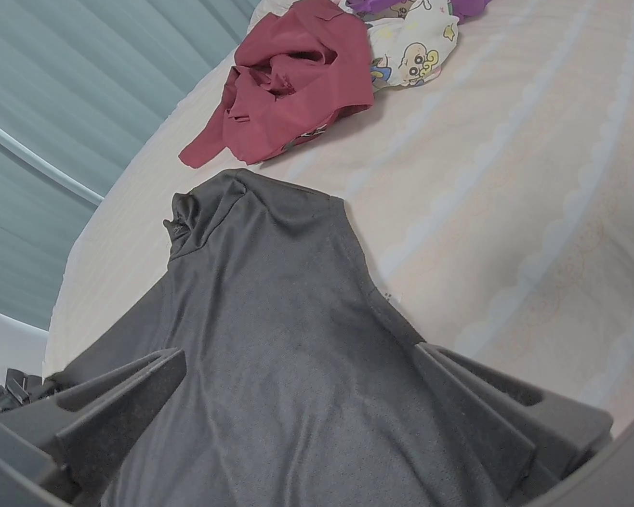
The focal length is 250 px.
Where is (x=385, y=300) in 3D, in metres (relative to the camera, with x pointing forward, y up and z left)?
(0.163, -0.031, -0.045)

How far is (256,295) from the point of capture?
0.718ft

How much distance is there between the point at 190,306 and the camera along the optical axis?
257 mm

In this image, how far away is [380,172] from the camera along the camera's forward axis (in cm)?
21.1

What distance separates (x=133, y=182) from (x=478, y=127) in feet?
3.106

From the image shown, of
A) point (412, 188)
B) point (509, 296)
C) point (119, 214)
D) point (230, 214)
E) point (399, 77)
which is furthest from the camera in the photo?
point (119, 214)

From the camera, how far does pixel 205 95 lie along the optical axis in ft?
2.220

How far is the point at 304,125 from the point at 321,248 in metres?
0.119

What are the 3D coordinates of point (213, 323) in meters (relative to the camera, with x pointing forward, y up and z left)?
(0.231, -0.071, 0.100)

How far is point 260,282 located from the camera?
0.222 meters

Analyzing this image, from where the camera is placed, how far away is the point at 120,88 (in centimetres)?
90.0

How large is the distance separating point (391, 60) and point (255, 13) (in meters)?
1.063

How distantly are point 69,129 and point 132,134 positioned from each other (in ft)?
1.237

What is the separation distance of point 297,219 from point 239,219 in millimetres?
78

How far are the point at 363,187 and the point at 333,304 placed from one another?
103 mm

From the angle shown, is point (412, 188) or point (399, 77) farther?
point (399, 77)

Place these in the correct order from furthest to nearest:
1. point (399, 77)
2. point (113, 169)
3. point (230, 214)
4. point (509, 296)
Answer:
point (113, 169), point (230, 214), point (399, 77), point (509, 296)

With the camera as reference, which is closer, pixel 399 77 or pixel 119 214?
pixel 399 77

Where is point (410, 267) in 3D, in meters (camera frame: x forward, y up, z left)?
(0.170, -0.011, -0.065)

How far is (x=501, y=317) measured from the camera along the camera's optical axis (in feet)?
0.426

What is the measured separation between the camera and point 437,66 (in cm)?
20.9

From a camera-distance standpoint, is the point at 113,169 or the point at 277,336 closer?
the point at 277,336

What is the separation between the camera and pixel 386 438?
0.128 m
